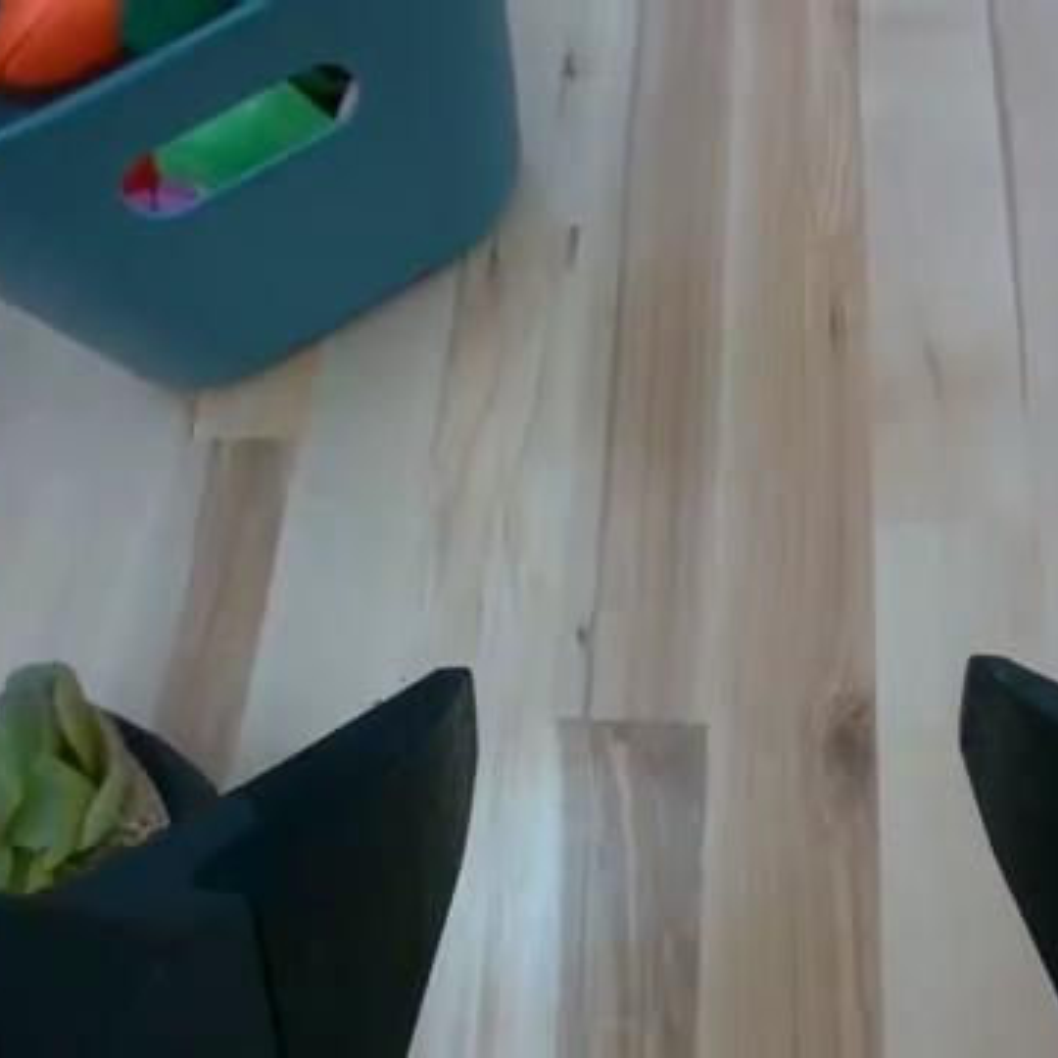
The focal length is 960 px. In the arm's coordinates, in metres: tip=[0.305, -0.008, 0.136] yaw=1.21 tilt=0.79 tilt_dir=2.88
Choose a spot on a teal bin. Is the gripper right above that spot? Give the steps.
Teal bin: at (195, 292)
Spot straight below the gripper: (729, 858)
Error right in the picture ≈ -0.139 m
Error up in the picture ≈ 0.144 m
Picture right, in the arm's axes = (cos(yaw), sin(yaw)) = (cos(1.21), sin(1.21)) = (0.353, 0.936)
Picture up, in the arm's axes = (-sin(yaw), cos(yaw)) = (-0.936, 0.353)
Move = error right * picture right + error up * picture up = -0.139 * (0.353, 0.936) + 0.144 * (-0.936, 0.353) = (-0.184, -0.079) m
New position = tip + move = (0.305, -0.008) + (-0.184, -0.079) = (0.121, -0.087) m
Distance to move = sqrt((-0.184)^2 + (-0.079)^2) = 0.200 m
Lined up (within 0.02 m)? 0.200 >= 0.02, so no
